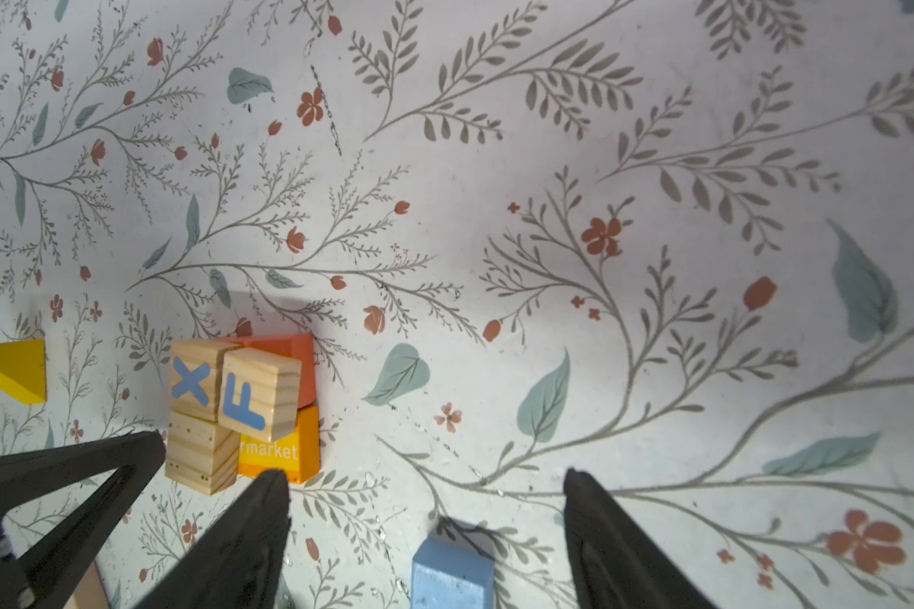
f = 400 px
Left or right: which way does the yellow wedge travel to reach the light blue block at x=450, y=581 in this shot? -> right
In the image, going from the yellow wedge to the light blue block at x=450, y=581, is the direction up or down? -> down
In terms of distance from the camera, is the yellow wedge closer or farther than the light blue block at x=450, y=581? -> farther
